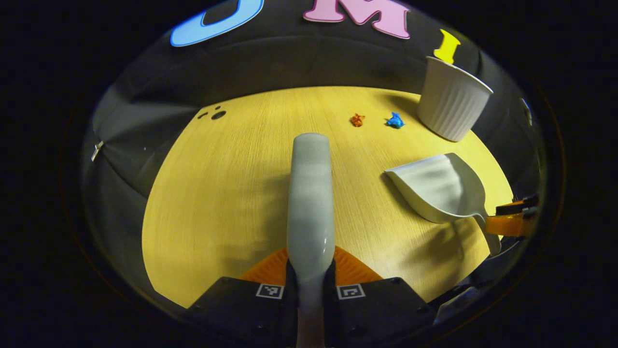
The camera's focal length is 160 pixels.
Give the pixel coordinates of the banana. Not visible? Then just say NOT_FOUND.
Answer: NOT_FOUND
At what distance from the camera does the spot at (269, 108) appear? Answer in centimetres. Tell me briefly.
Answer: The camera is 39.4 cm from the spot at (269, 108).
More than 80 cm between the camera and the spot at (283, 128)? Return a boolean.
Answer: false
